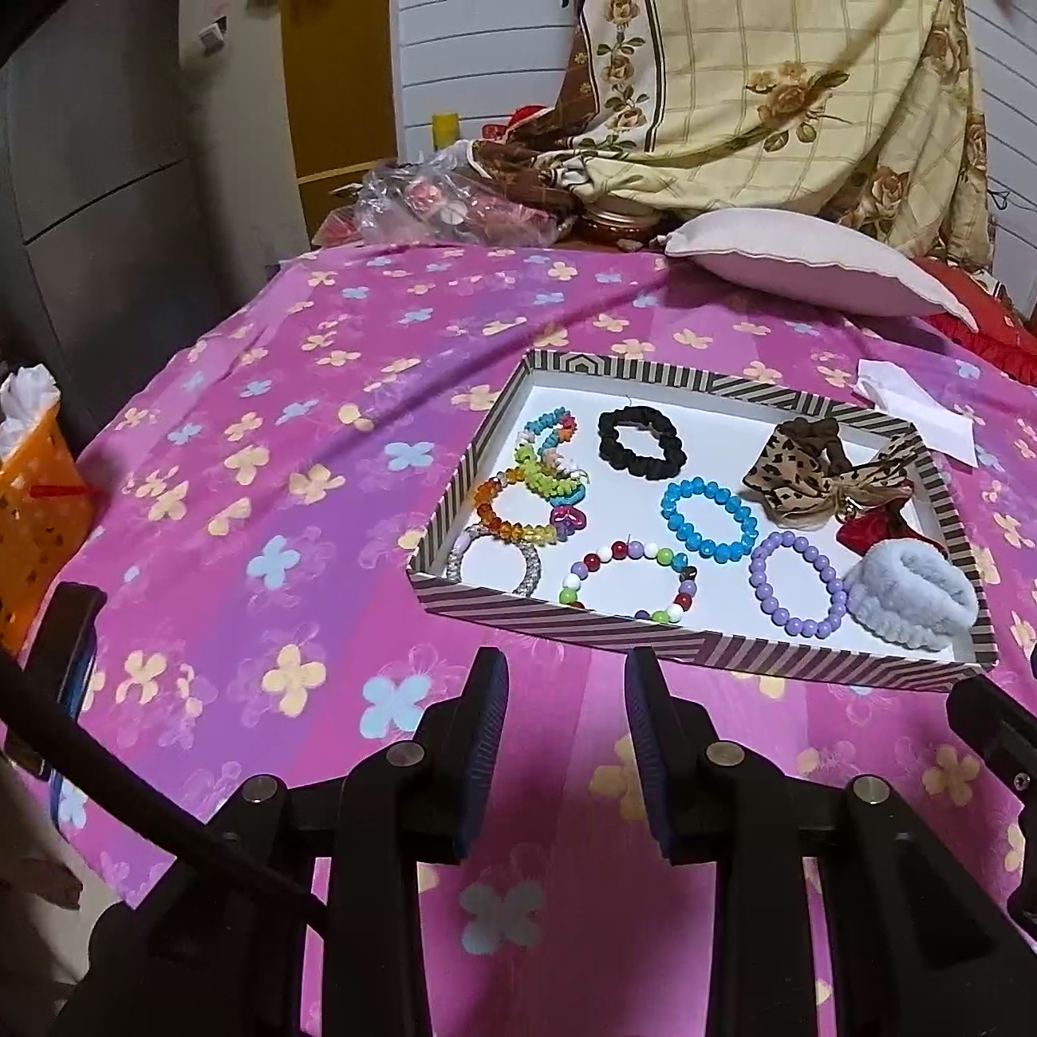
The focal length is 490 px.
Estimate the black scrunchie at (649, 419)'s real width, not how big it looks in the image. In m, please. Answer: 0.059
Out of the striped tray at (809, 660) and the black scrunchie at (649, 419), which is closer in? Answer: striped tray
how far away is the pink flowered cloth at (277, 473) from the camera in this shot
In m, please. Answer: 0.320
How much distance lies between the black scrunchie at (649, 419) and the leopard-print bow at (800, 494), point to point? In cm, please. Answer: 12.4
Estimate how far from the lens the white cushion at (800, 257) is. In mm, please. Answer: 444
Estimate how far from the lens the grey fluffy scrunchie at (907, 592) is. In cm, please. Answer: 21.7
